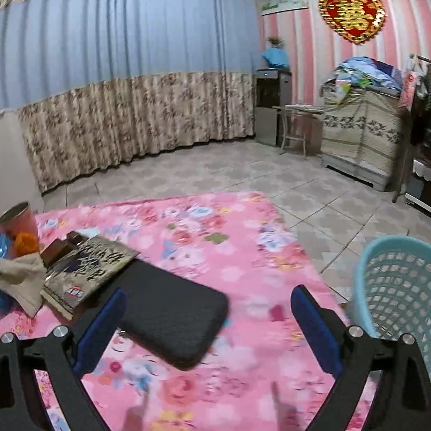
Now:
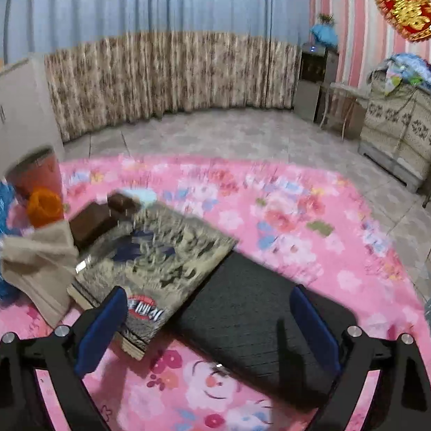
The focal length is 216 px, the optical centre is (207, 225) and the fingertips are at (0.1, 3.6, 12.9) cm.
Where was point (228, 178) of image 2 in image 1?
[152, 212]
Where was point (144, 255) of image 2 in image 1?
[82, 266]
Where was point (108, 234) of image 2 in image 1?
[64, 257]
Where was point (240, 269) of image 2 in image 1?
[139, 270]
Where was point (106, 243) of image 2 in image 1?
[62, 262]
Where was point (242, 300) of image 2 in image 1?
[140, 288]
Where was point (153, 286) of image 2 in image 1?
[83, 281]
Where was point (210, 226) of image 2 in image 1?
[125, 246]
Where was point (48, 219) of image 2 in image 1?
[28, 252]
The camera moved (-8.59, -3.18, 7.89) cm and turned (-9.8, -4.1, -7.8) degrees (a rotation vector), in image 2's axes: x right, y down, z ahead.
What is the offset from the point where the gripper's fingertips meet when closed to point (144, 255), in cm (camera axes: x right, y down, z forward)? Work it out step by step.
Same point in image 1: (82, 266)
Lens distortion: too large to triangulate
Depth by eye ≈ 15.2 cm
Right of the camera ≈ -4.6 cm
Down from the camera ≈ 2.2 cm
Offset = (right, down, depth) − fingertips = (-4.6, 2.2, 15.2) − (0.1, 3.6, 12.9) = (-4.7, -1.4, 2.3) cm
If I closed now, would that point be between the fingertips? no
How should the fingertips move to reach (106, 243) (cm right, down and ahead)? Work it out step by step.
Same point in image 1: (62, 262)
Lens distortion: too large to triangulate
Depth by eye ≈ 16.4 cm
Right of the camera ≈ -8.3 cm
Down from the camera ≈ 1.5 cm
Offset = (right, down, depth) − fingertips = (-8.3, 1.5, 16.4) − (0.1, 3.6, 12.9) = (-8.4, -2.1, 3.5) cm
If I closed now, would that point be between the fingertips? no
